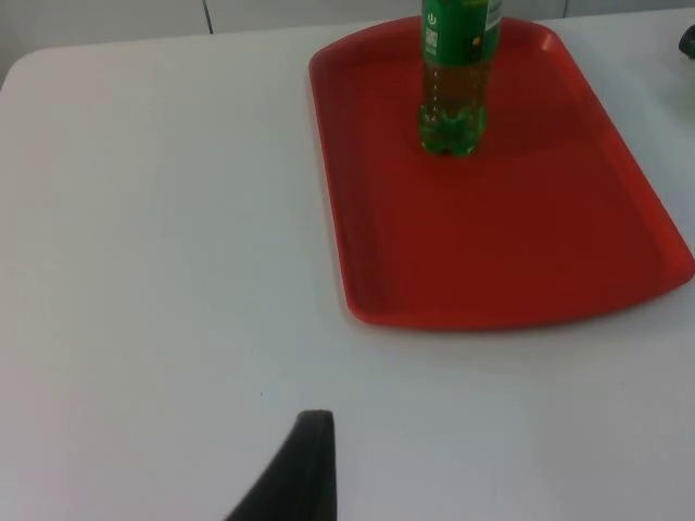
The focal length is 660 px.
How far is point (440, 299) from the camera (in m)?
0.485
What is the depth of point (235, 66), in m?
0.688
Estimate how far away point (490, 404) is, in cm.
43.3
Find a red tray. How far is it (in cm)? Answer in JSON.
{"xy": [521, 261], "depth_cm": 50.6}
